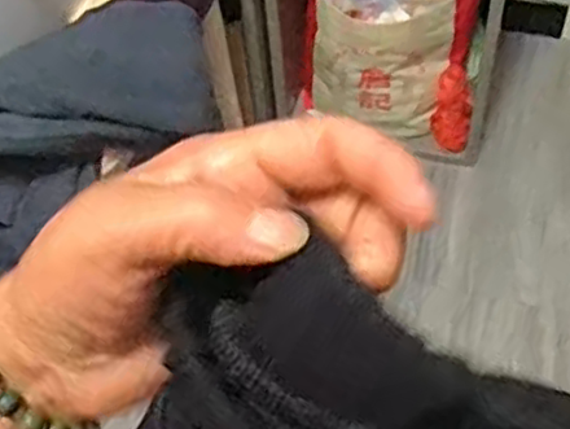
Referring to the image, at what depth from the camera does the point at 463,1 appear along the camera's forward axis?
125.1cm

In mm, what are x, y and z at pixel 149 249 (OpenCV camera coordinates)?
(-35, 9, 222)

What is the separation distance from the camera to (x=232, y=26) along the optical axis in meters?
1.28

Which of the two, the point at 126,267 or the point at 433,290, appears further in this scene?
the point at 433,290

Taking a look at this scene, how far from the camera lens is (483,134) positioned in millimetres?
1450

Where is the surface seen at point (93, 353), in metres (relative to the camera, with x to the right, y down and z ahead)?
(-0.056, 0.041, 0.256)

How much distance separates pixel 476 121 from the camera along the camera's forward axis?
1.40m

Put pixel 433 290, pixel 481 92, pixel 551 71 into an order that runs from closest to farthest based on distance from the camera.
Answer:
pixel 433 290
pixel 481 92
pixel 551 71

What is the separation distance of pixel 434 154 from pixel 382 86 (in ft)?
0.54

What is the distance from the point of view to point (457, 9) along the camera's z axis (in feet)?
4.11

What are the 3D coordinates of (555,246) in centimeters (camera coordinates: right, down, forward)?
(42.9, 5.2, 131.1)

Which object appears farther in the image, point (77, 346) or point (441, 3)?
point (441, 3)

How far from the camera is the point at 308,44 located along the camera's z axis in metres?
1.44

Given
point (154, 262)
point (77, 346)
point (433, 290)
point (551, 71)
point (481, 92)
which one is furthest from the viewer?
point (551, 71)

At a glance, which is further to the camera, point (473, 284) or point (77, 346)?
point (473, 284)

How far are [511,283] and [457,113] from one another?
0.995 feet

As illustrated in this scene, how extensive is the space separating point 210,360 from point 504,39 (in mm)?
1471

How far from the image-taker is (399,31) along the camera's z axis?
123.4 cm

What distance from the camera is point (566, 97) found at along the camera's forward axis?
1.51 meters

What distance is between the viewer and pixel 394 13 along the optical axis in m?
1.23

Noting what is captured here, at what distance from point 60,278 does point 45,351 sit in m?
0.03

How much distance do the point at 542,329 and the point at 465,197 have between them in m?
0.28

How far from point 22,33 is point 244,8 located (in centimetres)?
38.2
